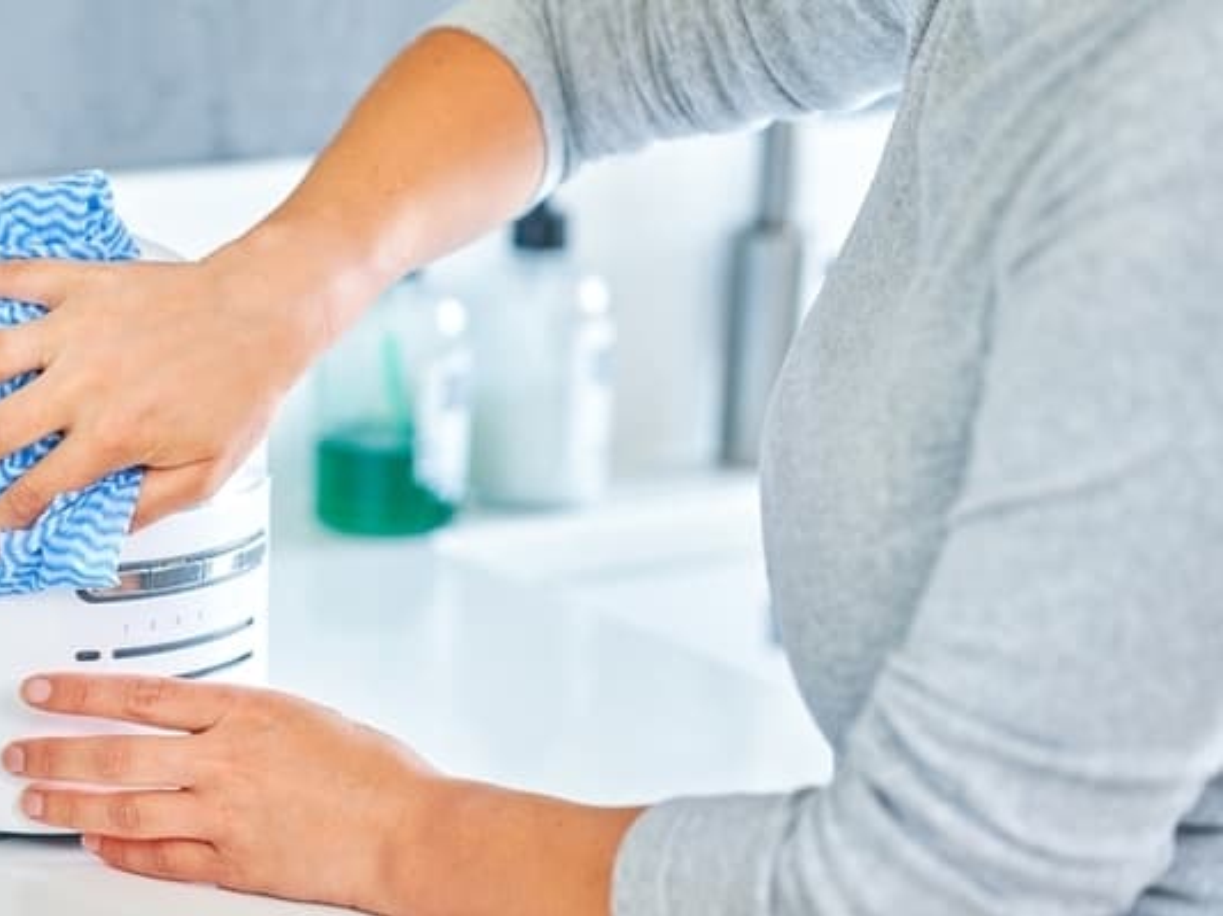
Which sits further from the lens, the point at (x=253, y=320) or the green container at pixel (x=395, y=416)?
Probably the green container at pixel (x=395, y=416).

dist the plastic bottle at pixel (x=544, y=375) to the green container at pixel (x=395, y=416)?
The distance is about 8.9 centimeters.

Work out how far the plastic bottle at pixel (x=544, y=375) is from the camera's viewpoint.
Estimated at 225.8 centimeters.

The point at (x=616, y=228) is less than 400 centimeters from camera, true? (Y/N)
Y

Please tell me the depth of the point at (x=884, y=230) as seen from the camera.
The point at (x=884, y=230) sits about 160.8 centimeters away.

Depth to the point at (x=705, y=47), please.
The camera is 185.2 centimeters from the point at (x=705, y=47).

